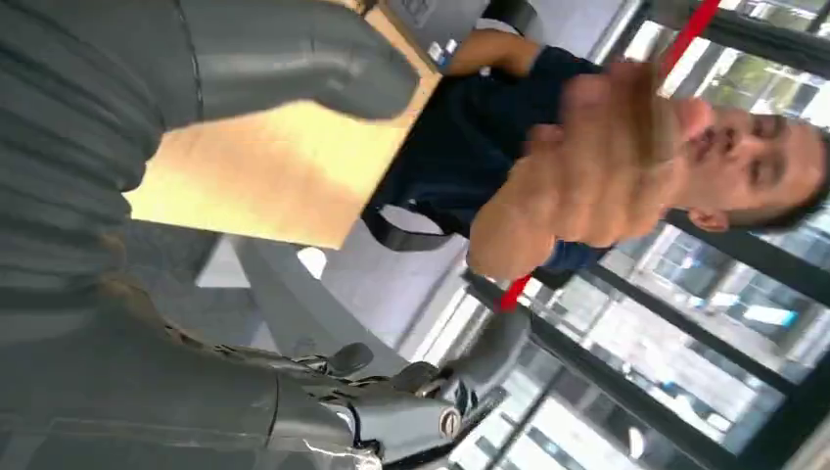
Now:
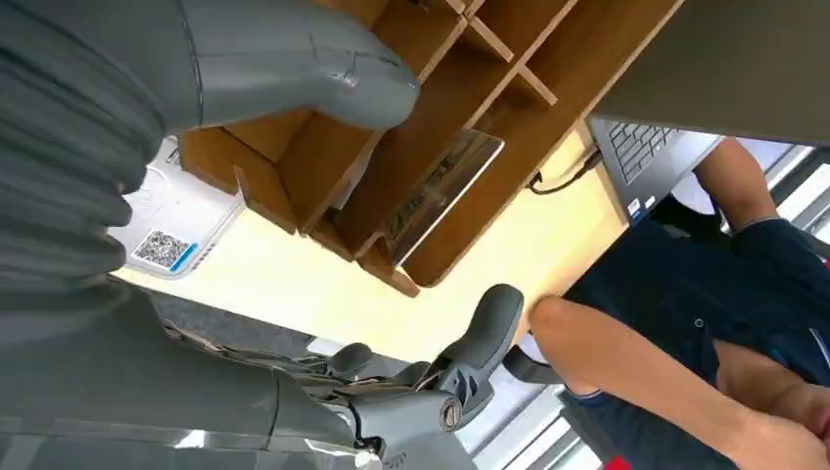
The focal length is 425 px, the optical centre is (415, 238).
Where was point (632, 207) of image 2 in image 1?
[434, 52]
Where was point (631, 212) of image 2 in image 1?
[435, 58]
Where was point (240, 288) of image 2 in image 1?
out of view
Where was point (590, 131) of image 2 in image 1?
out of view
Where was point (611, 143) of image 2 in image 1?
out of view
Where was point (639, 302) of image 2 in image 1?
[470, 149]
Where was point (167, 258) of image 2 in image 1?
out of view
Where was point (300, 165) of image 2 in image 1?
out of view
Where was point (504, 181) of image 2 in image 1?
out of view
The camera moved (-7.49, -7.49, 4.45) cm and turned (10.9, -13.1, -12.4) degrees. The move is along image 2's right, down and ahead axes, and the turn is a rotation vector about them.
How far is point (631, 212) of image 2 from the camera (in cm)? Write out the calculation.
Same point in image 1: (435, 58)
Lens distortion: small
Corrected for the turn = (435, 58) rotated by (-10.9, 13.1, 12.4) degrees = (560, 160)
Parallax in x = 560 − 631 = -71 px
Pixels from centre = 560 − 415 = 145 px
Depth = (focal length × move right − pixels from centre × move ahead) ÷ parallax = (425 × (-7.49) − 145 × 4.45) ÷ (-71) = (-3183.25 − 645.25) ÷ (-71) = -3828.5 ÷ (-71) = 53.9 cm
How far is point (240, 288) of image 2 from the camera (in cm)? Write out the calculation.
Same point in image 1: out of view, so can't triangulate
Depth by eye ≈ 30.0 cm
